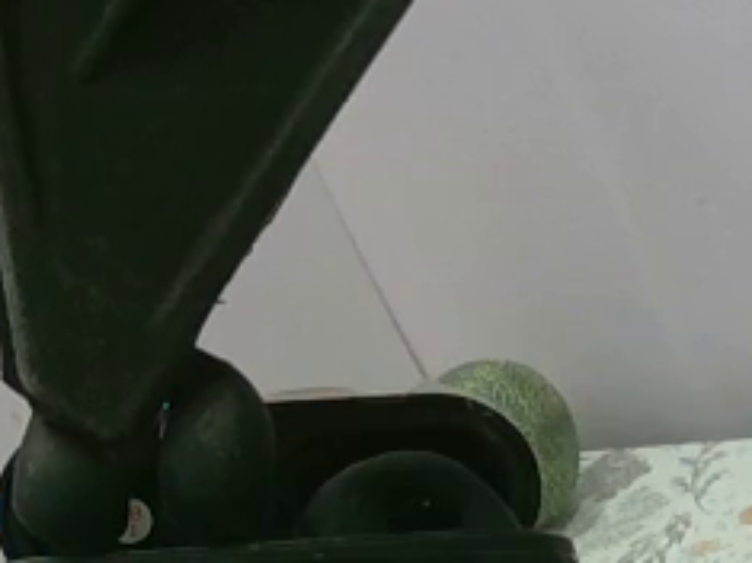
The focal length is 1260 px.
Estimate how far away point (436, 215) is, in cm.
94.6
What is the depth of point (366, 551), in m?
0.127
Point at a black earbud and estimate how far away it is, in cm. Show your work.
Position in the image: (408, 491)
Edge pixels: (313, 496), (492, 489)
Apparent size = sqrt((492 - 313)^2 + (496 - 489)^2) = 179 px
True size ≈ 2.1 cm
Depth = focal length * true size / apparent size = 1260 * 2.1 / 179 = 14.8 cm
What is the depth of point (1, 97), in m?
0.123
